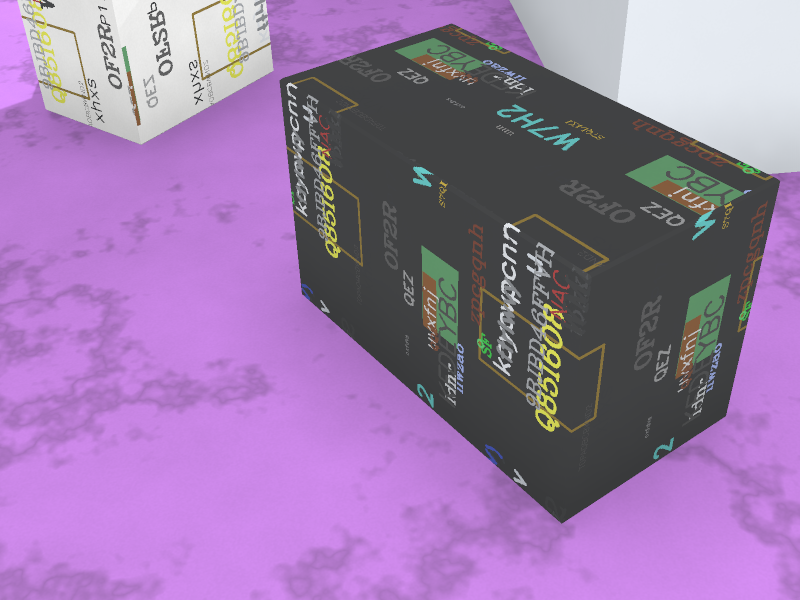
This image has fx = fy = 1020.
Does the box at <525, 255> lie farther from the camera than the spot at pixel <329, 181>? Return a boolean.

False

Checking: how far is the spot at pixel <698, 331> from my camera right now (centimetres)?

25.5 cm.

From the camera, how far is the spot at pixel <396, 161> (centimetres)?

25.9 cm.

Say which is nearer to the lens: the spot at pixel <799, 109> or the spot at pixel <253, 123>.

The spot at pixel <799, 109>.

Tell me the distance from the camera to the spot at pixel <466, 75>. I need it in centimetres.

29.2 cm.

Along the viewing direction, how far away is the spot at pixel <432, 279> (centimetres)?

26.7 cm.

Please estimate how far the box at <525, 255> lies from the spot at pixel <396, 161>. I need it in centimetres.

4.9 cm.

